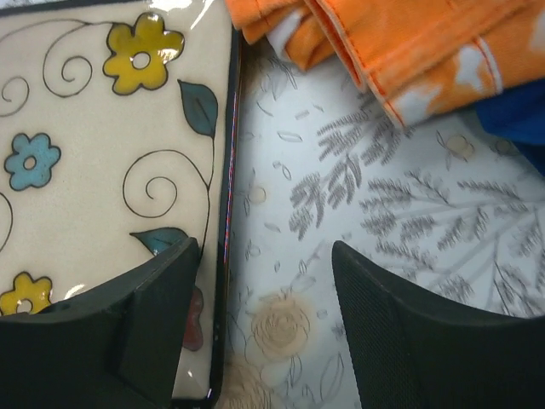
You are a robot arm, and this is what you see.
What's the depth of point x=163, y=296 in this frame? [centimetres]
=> 10.4 cm
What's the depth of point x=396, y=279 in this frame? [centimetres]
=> 9.8 cm
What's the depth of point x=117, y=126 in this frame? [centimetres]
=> 17.9 cm
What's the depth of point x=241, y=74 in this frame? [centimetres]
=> 18.5 cm
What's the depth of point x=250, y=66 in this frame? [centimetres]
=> 18.5 cm
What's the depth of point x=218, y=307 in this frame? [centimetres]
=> 14.6 cm
